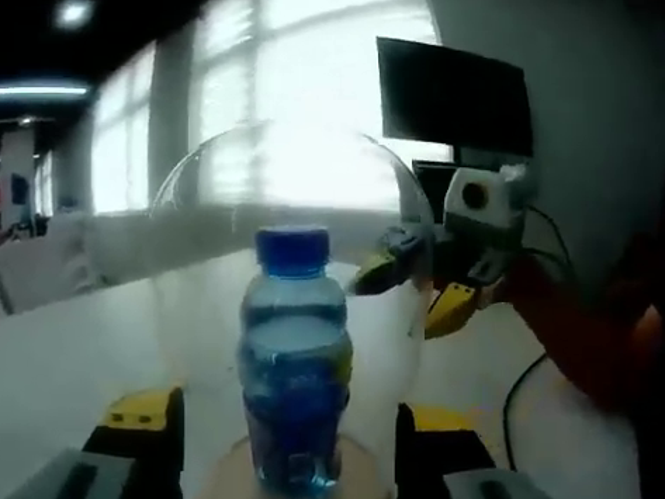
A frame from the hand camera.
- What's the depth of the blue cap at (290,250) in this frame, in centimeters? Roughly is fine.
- About 15 cm.
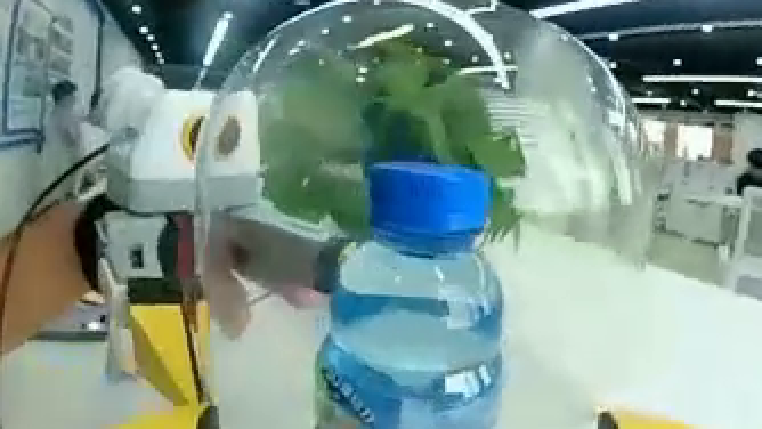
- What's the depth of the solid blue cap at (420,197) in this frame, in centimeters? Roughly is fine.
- About 15 cm.
